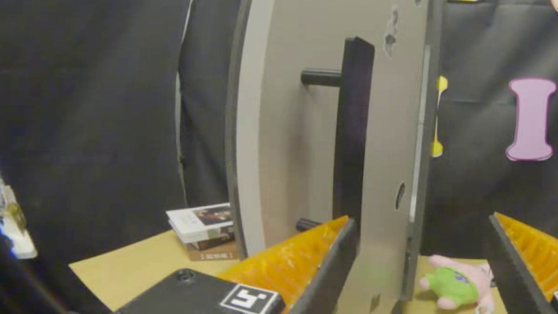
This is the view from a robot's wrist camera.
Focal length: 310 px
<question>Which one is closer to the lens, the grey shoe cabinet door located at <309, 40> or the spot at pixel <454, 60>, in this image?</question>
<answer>The grey shoe cabinet door located at <309, 40>.</answer>
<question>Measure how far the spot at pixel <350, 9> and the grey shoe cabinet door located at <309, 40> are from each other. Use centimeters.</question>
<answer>6.8 cm.</answer>
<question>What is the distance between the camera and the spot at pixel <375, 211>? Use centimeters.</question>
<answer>35.2 cm.</answer>
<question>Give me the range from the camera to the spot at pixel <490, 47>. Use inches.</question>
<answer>29.0 in.</answer>
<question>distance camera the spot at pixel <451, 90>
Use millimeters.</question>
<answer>845 mm.</answer>
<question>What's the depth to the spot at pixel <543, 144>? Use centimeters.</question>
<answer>69.9 cm.</answer>
